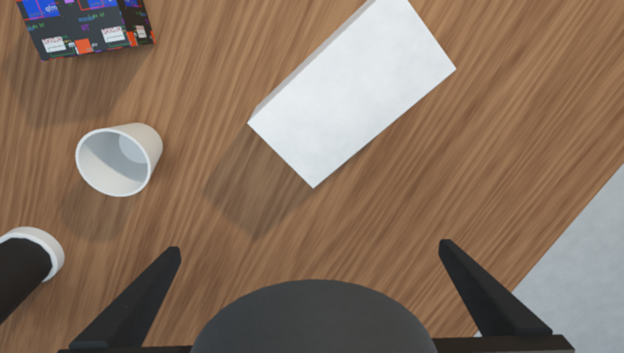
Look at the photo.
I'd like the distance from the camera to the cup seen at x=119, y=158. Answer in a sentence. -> The camera's distance to the cup seen at x=119, y=158 comes out to 48.1 cm.
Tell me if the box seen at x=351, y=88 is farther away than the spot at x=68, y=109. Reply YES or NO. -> NO
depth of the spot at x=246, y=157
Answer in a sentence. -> In this image, the depth of the spot at x=246, y=157 is roughly 50.2 cm.
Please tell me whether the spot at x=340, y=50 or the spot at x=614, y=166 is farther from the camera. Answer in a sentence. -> In this photo, of the spot at x=340, y=50 and the spot at x=614, y=166, the more distant one is the spot at x=614, y=166.
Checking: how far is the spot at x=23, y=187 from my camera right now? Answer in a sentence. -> The range from the camera to the spot at x=23, y=187 is 51.0 cm.
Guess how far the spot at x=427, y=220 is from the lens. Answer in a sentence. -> In this image, the depth of the spot at x=427, y=220 is roughly 55.1 cm.
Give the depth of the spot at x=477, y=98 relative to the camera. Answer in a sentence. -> Measured from the camera, the spot at x=477, y=98 is 48.0 cm away.
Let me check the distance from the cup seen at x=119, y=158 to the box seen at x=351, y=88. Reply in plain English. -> Straight-line distance, the cup seen at x=119, y=158 to the box seen at x=351, y=88: 32.4 cm.
